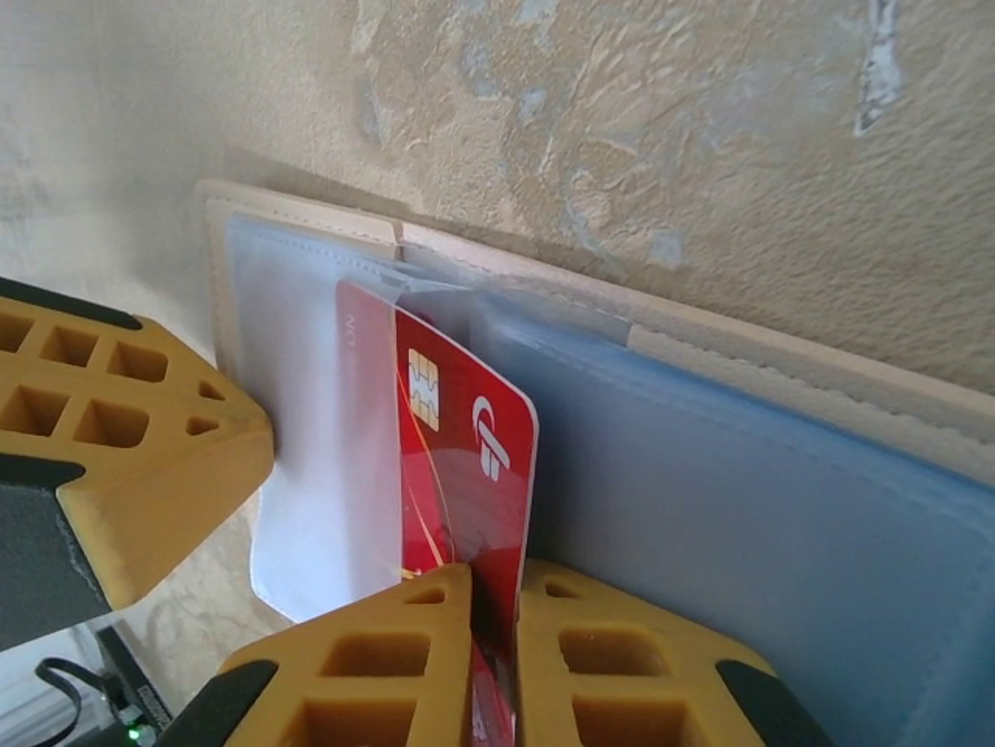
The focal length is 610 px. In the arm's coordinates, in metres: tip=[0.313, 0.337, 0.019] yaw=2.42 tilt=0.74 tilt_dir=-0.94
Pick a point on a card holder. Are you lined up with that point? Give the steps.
Card holder: pixel (747, 529)
Spot straight below the gripper: (508, 583)
Offset right in the image ≈ 0.034 m
Offset up in the image ≈ 0.023 m
Image right, in the arm's axes = (cos(yaw), sin(yaw)) = (cos(2.42), sin(2.42)) = (-0.751, 0.661)
Image up, in the arm's axes = (-sin(yaw), cos(yaw)) = (-0.661, -0.751)
Move = offset right × image right + offset up × image up = 0.034 × (-0.751, 0.661) + 0.023 × (-0.661, -0.751) = (-0.041, 0.005) m
Target = tip + move = (0.313, 0.337) + (-0.041, 0.005) = (0.272, 0.342) m
Length of the move = √((-0.041)² + 0.005²) = 0.041 m
Lined up (within 0.02 m)? 0.041 ≥ 0.02, so no
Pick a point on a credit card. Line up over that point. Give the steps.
Credit card: pixel (467, 452)
Spot straight below the gripper: (508, 583)
Offset right in the image ≈ -0.001 m
Offset up in the image ≈ 0.025 m
Image right, in the arm's axes = (cos(yaw), sin(yaw)) = (cos(2.42), sin(2.42)) = (-0.751, 0.661)
Image up, in the arm's axes = (-sin(yaw), cos(yaw)) = (-0.661, -0.751)
Move = offset right × image right + offset up × image up = -0.001 × (-0.751, 0.661) + 0.025 × (-0.661, -0.751) = (-0.016, -0.019) m
Target = tip + move = (0.313, 0.337) + (-0.016, -0.019) = (0.297, 0.318) m
Length of the move = √((-0.016)² + (-0.019)²) = 0.025 m
Lined up already (within 0.02 m)? 0.025 ≥ 0.02, so no
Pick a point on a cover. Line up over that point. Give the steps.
Cover: pixel (809, 382)
Spot straight below the gripper: (508, 583)
Offset right in the image ≈ 0.037 m
Offset up in the image ≈ 0.040 m
Image right, in the arm's axes = (cos(yaw), sin(yaw)) = (cos(2.42), sin(2.42)) = (-0.751, 0.661)
Image up, in the arm's axes = (-sin(yaw), cos(yaw)) = (-0.661, -0.751)
Move = offset right × image right + offset up × image up = 0.037 × (-0.751, 0.661) + 0.040 × (-0.661, -0.751) = (-0.054, -0.006) m
Target = tip + move = (0.313, 0.337) + (-0.054, -0.006) = (0.259, 0.331) m
Length of the move = √((-0.054)² + (-0.006)²) = 0.054 m
Lined up already (within 0.02 m)? 0.054 ≥ 0.02, so no
